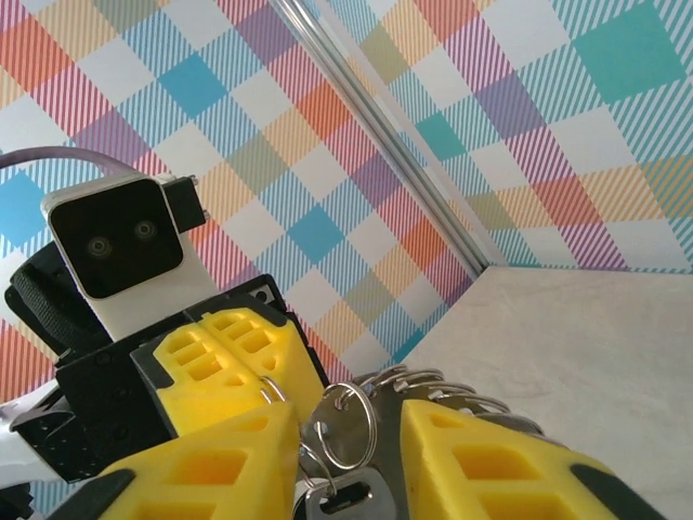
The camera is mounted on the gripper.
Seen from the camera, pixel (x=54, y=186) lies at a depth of 686 millimetres.
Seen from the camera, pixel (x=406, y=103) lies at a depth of 782 millimetres.
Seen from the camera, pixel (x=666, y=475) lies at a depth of 395 millimetres.
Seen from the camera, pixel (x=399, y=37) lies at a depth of 684 millimetres.
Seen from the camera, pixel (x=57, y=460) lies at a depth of 263 millimetres.
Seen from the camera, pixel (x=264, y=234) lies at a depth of 805 millimetres.
